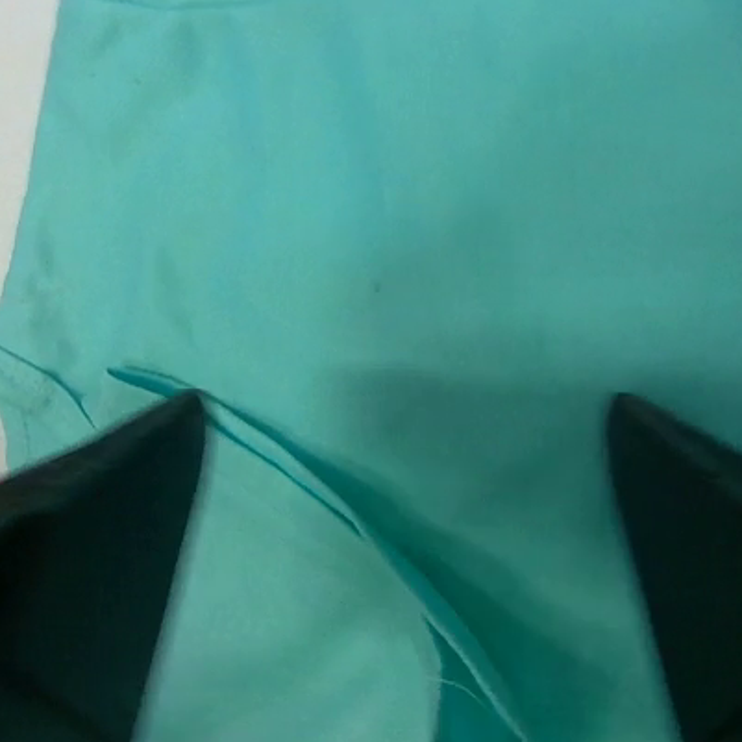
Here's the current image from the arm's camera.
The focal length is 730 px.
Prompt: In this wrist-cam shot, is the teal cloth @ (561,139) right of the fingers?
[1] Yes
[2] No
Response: 1

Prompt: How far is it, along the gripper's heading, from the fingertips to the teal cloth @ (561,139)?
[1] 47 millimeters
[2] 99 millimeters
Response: 1

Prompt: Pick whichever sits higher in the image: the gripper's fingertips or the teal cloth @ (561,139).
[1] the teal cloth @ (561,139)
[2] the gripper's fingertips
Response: 1

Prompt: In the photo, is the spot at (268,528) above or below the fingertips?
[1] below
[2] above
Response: 1

